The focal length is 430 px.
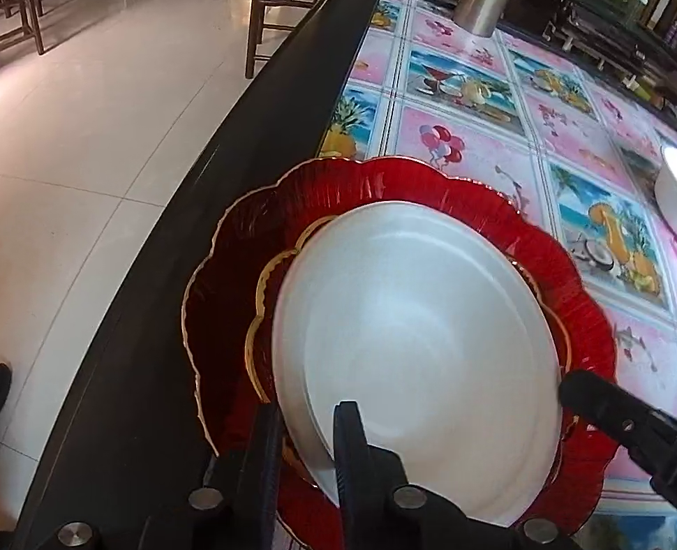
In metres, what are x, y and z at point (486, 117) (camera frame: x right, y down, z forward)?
(0.141, -0.149, 0.371)

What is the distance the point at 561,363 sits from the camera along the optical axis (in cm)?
19.6

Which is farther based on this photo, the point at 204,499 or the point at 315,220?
the point at 315,220

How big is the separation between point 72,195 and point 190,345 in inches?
50.94

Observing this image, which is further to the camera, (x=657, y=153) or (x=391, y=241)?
(x=657, y=153)

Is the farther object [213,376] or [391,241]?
[391,241]

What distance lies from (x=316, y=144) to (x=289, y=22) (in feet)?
6.836

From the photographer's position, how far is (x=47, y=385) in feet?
2.676

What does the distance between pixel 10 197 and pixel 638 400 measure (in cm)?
153.8

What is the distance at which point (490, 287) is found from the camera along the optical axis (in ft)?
0.581

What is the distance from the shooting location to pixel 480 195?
0.230 meters

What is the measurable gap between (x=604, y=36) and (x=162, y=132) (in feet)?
6.427

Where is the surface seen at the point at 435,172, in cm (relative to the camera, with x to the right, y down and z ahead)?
(5.4, -5.7, 23.0)

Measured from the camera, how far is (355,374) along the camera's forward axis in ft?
0.515

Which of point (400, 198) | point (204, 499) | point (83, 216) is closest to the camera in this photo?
point (204, 499)

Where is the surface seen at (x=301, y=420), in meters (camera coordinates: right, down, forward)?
(-0.010, 0.041, 0.117)

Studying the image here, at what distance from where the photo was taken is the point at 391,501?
0.074 metres

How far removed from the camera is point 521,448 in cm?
15.4

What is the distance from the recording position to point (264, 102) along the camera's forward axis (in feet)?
1.006

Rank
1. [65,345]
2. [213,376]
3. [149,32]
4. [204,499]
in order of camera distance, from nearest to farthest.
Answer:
[204,499] < [213,376] < [65,345] < [149,32]

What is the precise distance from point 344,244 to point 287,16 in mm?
2320

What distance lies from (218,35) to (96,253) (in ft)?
4.741

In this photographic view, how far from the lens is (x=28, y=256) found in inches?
38.81
